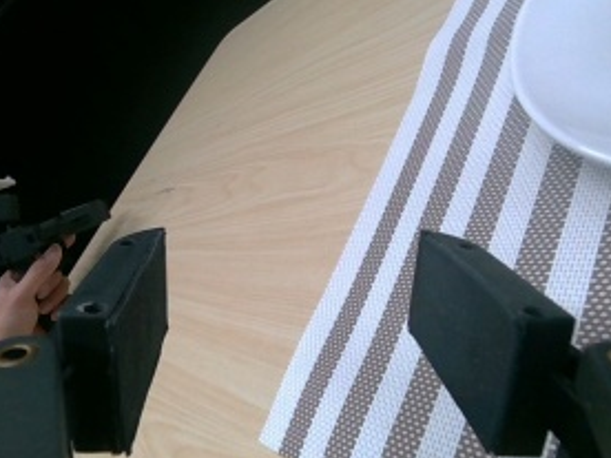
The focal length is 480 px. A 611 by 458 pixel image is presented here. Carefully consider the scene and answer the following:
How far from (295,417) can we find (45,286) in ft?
1.22

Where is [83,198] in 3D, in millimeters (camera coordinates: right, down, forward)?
(-573, -80, 1177)

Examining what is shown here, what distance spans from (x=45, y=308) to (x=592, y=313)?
0.47 m

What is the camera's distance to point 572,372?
76 millimetres

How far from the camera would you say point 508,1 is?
257mm

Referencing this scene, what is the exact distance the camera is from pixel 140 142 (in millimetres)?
1277

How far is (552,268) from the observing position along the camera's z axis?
0.521 feet

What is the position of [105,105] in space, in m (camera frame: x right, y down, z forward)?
(-0.529, -0.328, 1.212)

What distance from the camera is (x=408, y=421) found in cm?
16.0

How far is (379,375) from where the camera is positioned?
0.584ft

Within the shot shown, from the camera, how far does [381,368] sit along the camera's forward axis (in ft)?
0.59

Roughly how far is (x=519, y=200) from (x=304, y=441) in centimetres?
11.8

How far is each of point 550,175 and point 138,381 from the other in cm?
15.7

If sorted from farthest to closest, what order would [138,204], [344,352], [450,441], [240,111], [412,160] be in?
[138,204]
[240,111]
[412,160]
[344,352]
[450,441]

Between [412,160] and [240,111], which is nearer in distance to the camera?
[412,160]

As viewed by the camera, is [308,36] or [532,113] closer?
[532,113]

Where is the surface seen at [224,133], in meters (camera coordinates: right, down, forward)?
(-0.080, -0.093, 0.466)

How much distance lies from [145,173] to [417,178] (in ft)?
1.56

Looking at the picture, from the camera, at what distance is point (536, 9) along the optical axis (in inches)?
7.87

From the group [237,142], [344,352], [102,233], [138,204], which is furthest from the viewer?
[102,233]

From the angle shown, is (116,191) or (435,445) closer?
(435,445)

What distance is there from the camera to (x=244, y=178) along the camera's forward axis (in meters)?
0.37

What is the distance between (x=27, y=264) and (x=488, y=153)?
43.1 cm
